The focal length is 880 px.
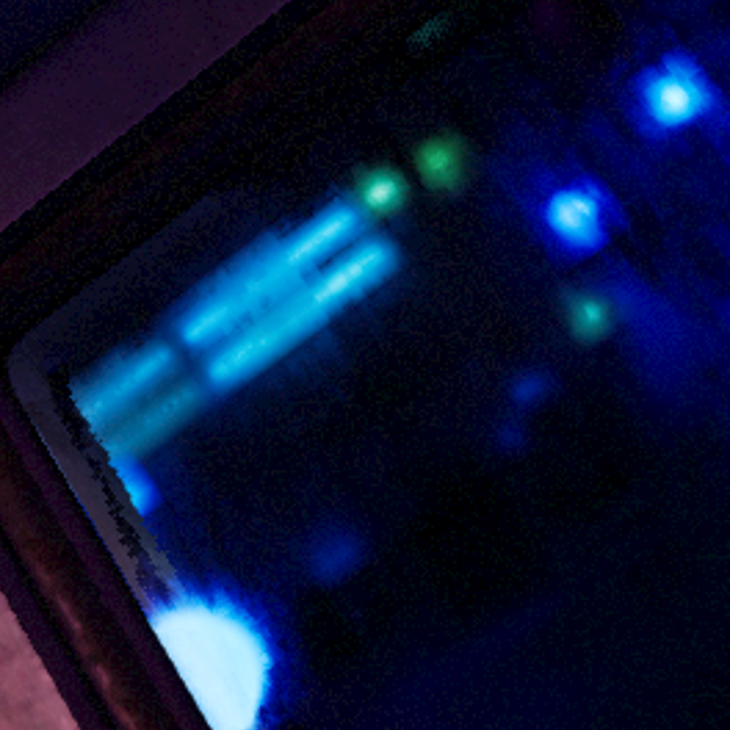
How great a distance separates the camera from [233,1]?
96cm

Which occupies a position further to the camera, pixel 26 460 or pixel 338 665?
pixel 26 460

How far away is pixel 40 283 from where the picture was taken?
3.74 ft

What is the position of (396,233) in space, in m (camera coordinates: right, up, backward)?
(0.05, 0.16, -1.08)

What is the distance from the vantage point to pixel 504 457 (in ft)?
3.33

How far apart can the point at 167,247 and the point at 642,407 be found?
0.63m

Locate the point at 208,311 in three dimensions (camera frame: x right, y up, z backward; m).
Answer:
(-0.19, 0.06, -1.15)

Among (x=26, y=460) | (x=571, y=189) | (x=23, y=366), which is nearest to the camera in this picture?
(x=571, y=189)

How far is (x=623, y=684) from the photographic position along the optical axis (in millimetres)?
952

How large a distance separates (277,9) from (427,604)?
67 cm

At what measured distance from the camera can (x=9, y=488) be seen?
1111 millimetres

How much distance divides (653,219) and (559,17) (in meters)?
0.27

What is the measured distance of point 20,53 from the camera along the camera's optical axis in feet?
3.36

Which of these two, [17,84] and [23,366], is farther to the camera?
[23,366]

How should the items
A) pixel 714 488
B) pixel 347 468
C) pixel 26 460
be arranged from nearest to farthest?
pixel 714 488 < pixel 347 468 < pixel 26 460

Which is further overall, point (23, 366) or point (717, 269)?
point (23, 366)

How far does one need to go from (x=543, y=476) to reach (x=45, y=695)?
0.58 m

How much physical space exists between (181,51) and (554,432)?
0.58m

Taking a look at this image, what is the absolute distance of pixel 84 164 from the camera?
1.01 meters

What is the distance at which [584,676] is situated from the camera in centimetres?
97

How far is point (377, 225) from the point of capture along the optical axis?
1.08 meters

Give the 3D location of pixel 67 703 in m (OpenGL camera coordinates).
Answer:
(-0.30, -0.36, -0.97)

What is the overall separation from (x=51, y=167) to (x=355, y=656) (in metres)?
0.65
